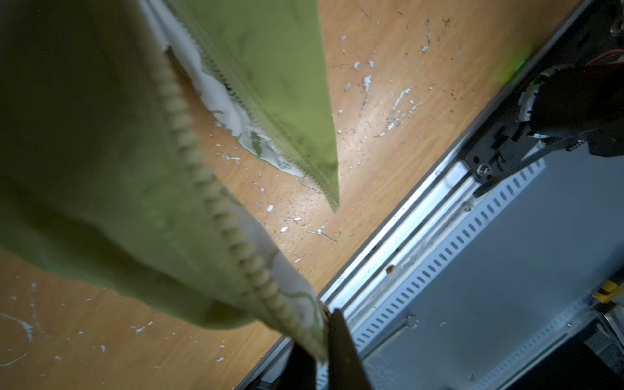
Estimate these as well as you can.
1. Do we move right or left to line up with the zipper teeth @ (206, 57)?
Left.
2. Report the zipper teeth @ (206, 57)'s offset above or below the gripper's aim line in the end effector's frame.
103 mm up.
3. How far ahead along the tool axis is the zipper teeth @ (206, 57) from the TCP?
Approximately 135 mm.
